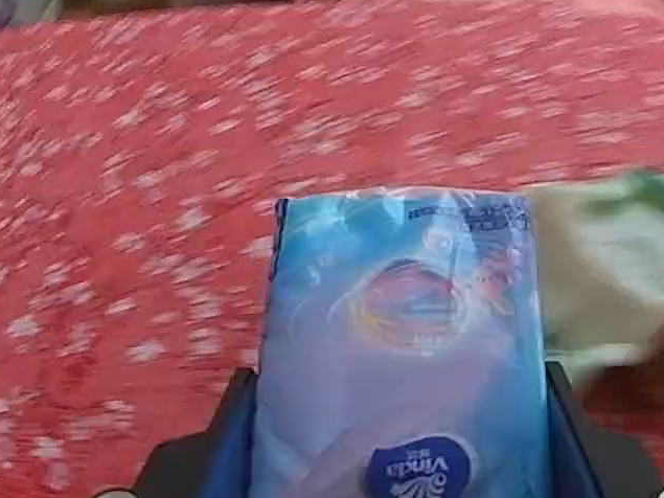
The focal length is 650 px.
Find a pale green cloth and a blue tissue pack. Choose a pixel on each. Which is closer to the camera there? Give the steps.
Pale green cloth: at (634, 251), depth ≈ 20.5 cm
Blue tissue pack: at (402, 422), depth ≈ 9.5 cm
Depths: 9.5 < 20.5
Closer: blue tissue pack
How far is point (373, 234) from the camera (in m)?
0.115
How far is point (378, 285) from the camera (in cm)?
10.9
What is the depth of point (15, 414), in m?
0.185
